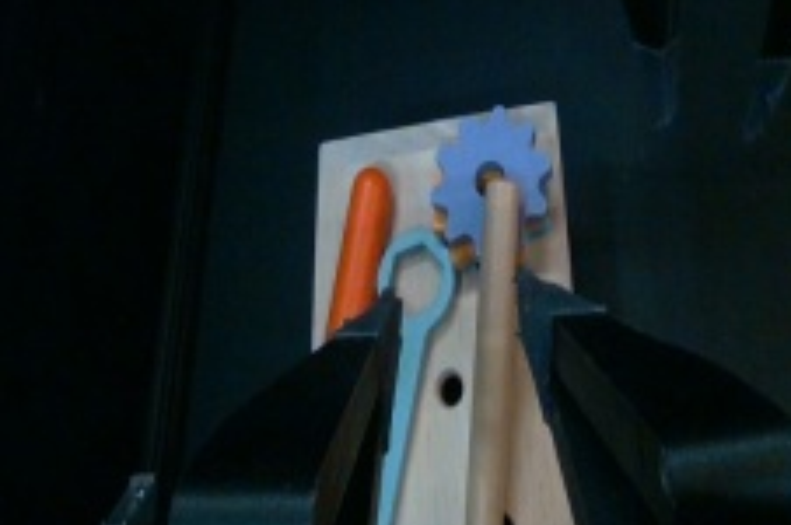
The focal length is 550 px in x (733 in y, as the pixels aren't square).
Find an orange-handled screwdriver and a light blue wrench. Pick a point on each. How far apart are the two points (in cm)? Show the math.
Orange-handled screwdriver: pixel (372, 204), depth ≈ 26.8 cm
Light blue wrench: pixel (414, 327), depth ≈ 25.2 cm
Gap across the image ≈ 4.8 cm
Depth gap = 26.8 − 25.2 = 1.6 cm
Straight-line distance = √(gap across the image² + depth gap²) = √(4.8² + 1.6²) = 5.1 cm
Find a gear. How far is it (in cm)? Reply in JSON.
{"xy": [505, 141], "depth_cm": 24.8}
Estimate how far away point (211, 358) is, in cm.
42.1
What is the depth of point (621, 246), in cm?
37.5
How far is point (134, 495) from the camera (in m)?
0.38
